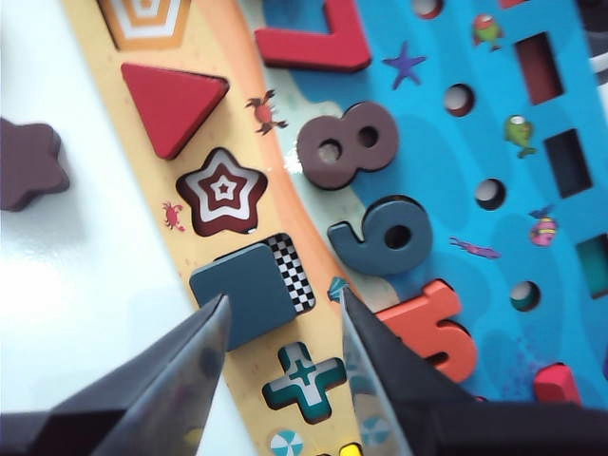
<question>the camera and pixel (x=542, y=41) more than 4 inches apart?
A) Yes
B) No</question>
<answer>A</answer>
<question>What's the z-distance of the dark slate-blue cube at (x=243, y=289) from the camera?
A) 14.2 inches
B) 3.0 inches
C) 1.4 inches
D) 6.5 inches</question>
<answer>D</answer>
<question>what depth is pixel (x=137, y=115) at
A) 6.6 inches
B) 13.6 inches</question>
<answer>A</answer>
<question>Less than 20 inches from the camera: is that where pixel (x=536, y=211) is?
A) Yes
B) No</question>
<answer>A</answer>
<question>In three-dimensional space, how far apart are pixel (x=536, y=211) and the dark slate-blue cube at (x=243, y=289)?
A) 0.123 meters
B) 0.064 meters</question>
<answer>A</answer>
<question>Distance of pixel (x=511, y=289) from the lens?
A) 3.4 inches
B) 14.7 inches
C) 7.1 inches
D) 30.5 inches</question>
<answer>C</answer>
